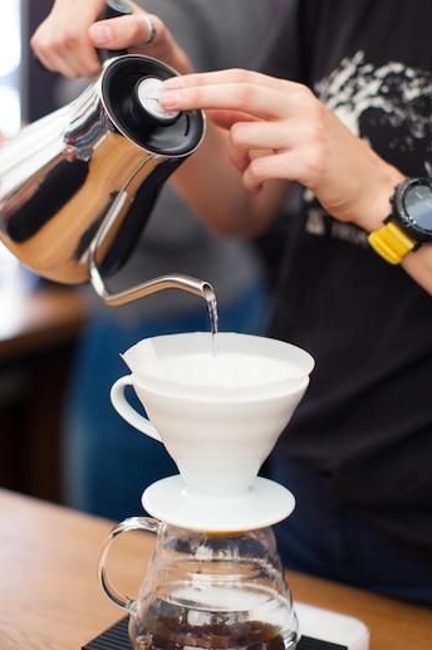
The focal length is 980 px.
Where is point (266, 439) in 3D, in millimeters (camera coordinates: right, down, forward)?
(39, 89, 757)

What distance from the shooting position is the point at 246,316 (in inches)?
87.2

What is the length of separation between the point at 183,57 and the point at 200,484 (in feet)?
1.83

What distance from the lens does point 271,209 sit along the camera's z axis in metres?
1.33

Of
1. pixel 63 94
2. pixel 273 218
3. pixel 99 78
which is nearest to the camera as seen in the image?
pixel 99 78

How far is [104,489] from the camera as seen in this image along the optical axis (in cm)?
203

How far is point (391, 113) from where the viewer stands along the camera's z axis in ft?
3.40

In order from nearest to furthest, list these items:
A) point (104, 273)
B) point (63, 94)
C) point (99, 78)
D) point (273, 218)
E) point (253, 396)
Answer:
1. point (253, 396)
2. point (99, 78)
3. point (104, 273)
4. point (273, 218)
5. point (63, 94)

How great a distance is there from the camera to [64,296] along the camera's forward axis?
2.90m

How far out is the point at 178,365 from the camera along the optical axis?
820mm

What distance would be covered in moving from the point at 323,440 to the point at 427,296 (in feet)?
0.66

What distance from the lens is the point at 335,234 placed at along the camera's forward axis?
1.10 meters

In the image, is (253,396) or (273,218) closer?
(253,396)

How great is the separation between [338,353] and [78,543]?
389 millimetres

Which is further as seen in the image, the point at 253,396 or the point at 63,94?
the point at 63,94

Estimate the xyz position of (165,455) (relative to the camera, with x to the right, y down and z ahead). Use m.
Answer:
(-0.10, 0.26, 1.96)

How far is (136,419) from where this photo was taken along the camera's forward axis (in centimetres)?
82

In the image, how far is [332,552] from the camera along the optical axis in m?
1.14

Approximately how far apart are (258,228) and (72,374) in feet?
5.42

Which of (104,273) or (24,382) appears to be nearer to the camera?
(104,273)

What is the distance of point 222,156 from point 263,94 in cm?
37

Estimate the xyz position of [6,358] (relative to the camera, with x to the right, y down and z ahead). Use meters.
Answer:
(-0.53, 0.09, 2.48)

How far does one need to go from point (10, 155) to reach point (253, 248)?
1.40 meters
